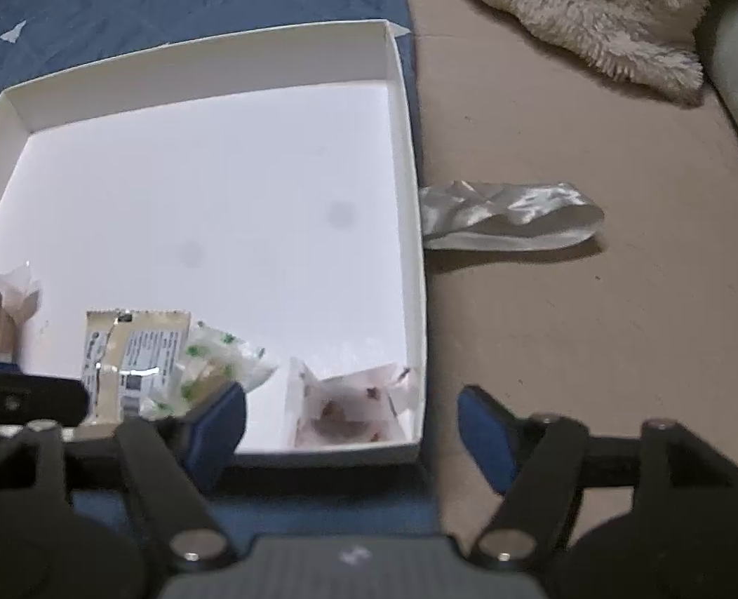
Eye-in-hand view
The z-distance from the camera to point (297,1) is 40.0 cm.
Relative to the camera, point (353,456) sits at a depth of 20.6 cm.
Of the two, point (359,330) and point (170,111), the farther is point (170,111).
